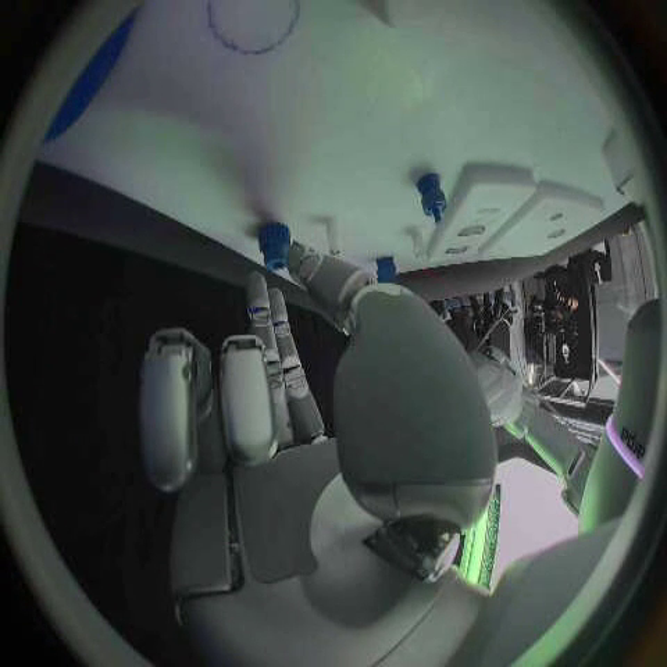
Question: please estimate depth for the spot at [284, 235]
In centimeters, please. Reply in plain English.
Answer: The spot at [284, 235] has a depth from the camera of 11.2 cm.

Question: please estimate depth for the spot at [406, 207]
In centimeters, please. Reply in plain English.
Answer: The spot at [406, 207] has a depth from the camera of 10.9 cm.

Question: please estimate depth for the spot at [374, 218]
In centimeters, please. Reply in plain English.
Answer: The spot at [374, 218] has a depth from the camera of 12.1 cm.

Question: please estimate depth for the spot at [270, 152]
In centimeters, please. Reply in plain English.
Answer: The spot at [270, 152] has a depth from the camera of 6.3 cm.

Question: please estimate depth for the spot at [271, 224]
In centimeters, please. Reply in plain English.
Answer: The spot at [271, 224] has a depth from the camera of 11.1 cm.

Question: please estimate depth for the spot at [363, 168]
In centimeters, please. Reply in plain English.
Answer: The spot at [363, 168] has a depth from the camera of 7.8 cm.

